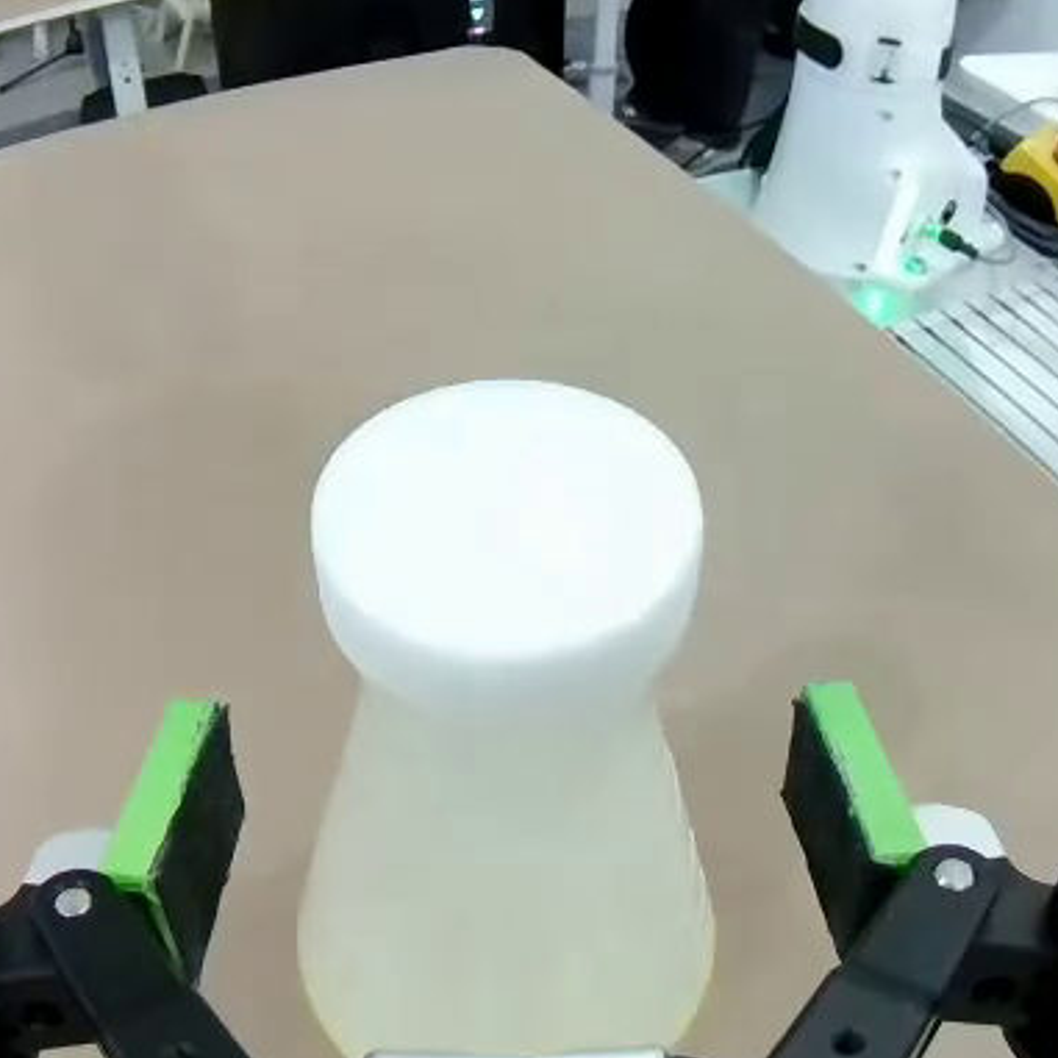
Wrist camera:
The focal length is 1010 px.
Operator: Check whether the width of the round white cap @ (504, 529) is under 3.7 cm.
Robot: nope
